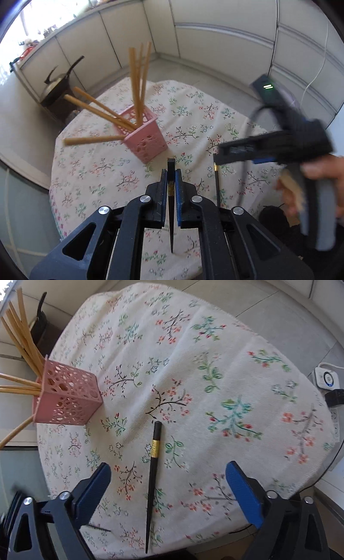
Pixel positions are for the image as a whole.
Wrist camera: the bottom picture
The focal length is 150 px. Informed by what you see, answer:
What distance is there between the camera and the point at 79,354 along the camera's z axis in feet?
0.90

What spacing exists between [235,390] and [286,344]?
39.7cm

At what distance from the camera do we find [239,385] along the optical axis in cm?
13.7

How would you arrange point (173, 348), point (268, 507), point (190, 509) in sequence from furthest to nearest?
point (173, 348) > point (190, 509) > point (268, 507)

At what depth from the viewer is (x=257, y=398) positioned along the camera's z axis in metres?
0.13

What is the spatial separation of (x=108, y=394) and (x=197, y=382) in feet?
0.45

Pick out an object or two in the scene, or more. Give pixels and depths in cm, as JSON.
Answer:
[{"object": "pink holder", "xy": [68, 394], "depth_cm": 16.0}]

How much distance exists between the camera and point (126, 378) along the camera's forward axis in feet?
0.66

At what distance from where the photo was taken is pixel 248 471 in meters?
0.13

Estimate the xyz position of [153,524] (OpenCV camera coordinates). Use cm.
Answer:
(-2.4, 13.9, 16.4)

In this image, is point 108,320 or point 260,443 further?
point 108,320

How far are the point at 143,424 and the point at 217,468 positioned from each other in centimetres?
9.9

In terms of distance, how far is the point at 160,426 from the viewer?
171 millimetres

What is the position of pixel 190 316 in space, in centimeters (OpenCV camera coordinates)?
(2.4, -13.7, 16.4)

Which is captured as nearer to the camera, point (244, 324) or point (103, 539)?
point (244, 324)

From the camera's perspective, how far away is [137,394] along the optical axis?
0.19 metres

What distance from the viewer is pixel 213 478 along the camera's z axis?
0.14 metres

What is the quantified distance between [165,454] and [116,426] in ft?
0.28
